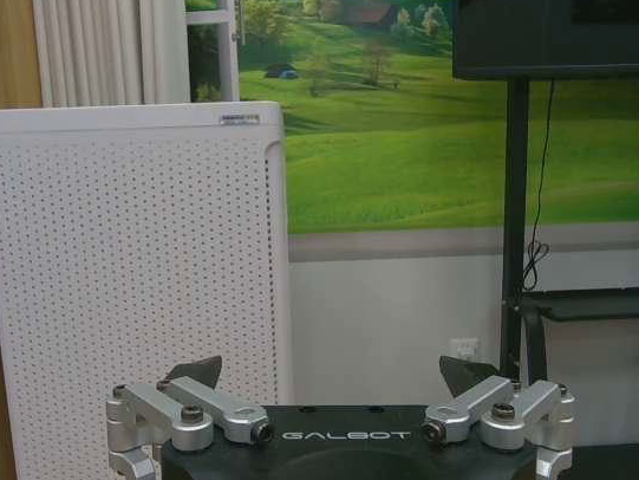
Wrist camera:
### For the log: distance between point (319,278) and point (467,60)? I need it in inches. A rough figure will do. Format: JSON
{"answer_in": 28}

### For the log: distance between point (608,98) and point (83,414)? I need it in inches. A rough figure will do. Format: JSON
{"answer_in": 62}

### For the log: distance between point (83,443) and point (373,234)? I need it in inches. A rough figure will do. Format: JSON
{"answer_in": 36}

